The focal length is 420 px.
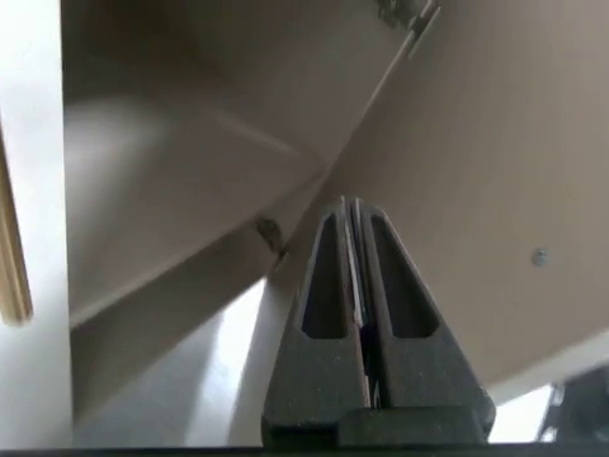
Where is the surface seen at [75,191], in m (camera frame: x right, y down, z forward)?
(-0.215, -0.035, 0.395)

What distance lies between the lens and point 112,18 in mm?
606

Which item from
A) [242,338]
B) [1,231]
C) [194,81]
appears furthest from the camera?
[242,338]

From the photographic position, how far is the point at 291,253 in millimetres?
668

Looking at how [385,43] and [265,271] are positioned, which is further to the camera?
[265,271]

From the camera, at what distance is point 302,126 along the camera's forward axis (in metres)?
0.559

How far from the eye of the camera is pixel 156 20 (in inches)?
24.73

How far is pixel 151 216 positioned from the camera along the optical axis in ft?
1.366

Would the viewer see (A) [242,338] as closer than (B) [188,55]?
No

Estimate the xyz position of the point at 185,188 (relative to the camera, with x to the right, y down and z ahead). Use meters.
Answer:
(-0.128, -0.044, 0.456)

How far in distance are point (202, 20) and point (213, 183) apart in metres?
0.267

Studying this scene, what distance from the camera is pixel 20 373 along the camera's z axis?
316mm

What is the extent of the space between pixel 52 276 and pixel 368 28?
387 millimetres

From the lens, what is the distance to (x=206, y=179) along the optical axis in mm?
476

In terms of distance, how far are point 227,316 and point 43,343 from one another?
1.713 ft

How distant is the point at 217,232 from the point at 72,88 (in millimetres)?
244

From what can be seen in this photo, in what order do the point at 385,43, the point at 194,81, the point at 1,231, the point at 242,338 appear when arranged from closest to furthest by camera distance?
the point at 1,231 → the point at 385,43 → the point at 194,81 → the point at 242,338

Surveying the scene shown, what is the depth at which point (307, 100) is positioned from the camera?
0.539 meters

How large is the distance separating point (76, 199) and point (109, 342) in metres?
0.276

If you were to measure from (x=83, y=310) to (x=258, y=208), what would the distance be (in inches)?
8.36

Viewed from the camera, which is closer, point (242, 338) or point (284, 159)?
point (284, 159)

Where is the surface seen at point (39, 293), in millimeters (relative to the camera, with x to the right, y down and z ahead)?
(-165, 41, 263)

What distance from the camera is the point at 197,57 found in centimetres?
61.1
